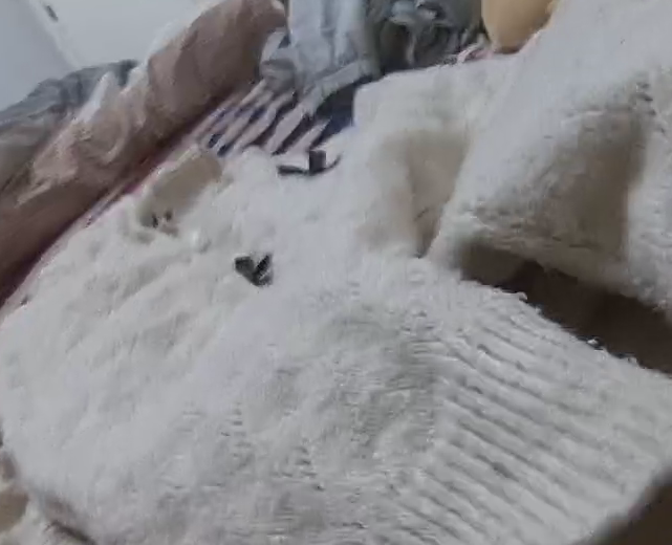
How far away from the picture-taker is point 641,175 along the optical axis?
0.428 ft

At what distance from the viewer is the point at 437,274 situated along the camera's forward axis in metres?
0.157

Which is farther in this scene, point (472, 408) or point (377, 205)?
point (377, 205)

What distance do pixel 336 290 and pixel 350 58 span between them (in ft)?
1.530

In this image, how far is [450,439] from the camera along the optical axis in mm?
126

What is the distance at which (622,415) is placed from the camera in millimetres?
102

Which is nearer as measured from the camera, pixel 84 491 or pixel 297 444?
pixel 297 444

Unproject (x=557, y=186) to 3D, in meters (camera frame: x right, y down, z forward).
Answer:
(0.049, -0.021, 0.141)

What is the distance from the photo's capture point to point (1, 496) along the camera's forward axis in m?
0.281

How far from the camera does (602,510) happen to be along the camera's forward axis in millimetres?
92

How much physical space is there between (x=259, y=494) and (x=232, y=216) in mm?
278

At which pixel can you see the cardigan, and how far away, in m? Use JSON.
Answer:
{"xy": [477, 429], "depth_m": 0.122}

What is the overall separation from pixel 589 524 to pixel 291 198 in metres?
0.295

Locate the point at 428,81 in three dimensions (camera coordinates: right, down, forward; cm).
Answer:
(5.3, -12.3, 39.7)

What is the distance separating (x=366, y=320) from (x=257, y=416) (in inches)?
1.55

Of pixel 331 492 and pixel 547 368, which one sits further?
pixel 331 492

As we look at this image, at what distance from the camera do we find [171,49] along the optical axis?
3.410 ft

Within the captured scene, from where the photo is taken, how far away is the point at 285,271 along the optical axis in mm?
290
